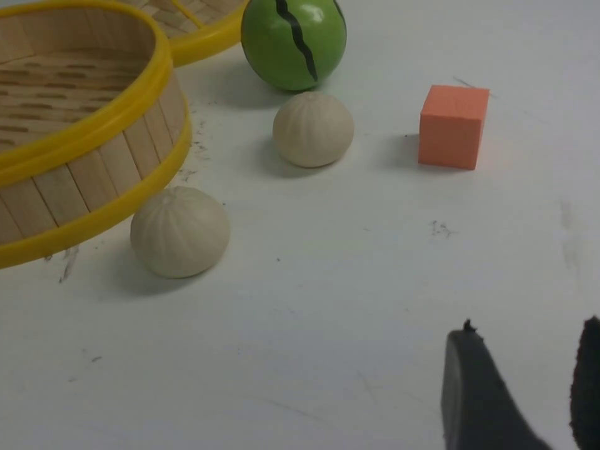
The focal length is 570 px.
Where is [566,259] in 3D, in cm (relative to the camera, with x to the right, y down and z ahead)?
(13.7, 1.8, 29.1)

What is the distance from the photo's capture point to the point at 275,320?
0.937 feet

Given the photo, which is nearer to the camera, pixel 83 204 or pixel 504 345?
pixel 504 345

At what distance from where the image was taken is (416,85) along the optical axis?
16.72 inches

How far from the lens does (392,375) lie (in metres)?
0.256

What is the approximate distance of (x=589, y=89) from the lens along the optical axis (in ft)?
1.292

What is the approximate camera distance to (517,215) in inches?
12.51

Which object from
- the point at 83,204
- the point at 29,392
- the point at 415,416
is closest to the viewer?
the point at 415,416

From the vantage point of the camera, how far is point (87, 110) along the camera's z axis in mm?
399

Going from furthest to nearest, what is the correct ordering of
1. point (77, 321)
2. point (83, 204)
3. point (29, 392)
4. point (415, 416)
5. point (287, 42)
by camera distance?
1. point (287, 42)
2. point (83, 204)
3. point (77, 321)
4. point (29, 392)
5. point (415, 416)

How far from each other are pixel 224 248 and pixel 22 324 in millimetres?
114

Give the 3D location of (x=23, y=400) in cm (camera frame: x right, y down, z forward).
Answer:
(-13.1, 8.4, 27.0)

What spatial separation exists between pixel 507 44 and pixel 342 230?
238 mm

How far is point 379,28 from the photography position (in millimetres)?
498

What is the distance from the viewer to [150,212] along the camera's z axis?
0.977ft

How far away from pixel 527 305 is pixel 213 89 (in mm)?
295

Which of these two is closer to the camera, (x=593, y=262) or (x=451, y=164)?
(x=593, y=262)

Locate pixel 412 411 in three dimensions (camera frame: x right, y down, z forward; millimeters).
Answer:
(49, 80, 243)

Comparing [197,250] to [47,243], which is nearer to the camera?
[197,250]

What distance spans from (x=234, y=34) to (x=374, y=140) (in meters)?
0.189

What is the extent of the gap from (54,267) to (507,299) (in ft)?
0.828

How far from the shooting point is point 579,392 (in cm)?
10.7

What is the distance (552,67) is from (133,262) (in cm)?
32.8
